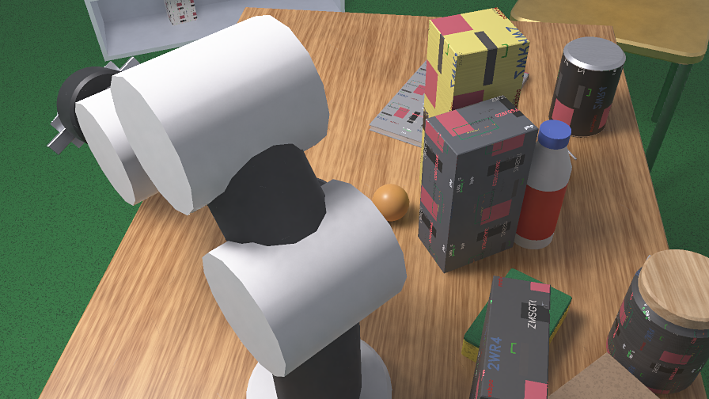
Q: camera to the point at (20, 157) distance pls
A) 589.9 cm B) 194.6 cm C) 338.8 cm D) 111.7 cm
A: B) 194.6 cm
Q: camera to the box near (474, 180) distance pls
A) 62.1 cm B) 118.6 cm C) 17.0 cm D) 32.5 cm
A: A) 62.1 cm
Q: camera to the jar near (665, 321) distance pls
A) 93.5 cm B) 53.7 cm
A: B) 53.7 cm
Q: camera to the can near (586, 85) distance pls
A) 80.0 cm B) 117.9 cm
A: A) 80.0 cm
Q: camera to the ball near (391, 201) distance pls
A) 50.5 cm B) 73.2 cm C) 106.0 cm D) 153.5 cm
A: B) 73.2 cm
